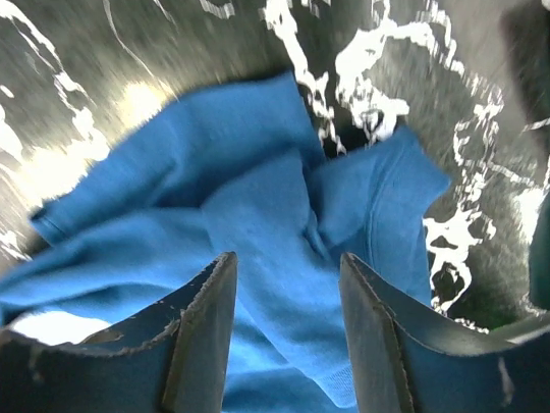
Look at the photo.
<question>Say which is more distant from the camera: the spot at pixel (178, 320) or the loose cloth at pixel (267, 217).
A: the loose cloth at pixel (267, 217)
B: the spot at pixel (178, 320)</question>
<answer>A</answer>
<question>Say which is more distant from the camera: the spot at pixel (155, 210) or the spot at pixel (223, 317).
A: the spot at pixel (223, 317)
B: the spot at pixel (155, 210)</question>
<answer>B</answer>
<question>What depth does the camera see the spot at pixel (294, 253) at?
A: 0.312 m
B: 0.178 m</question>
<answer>B</answer>
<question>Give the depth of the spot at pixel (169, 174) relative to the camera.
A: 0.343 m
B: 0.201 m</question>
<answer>B</answer>
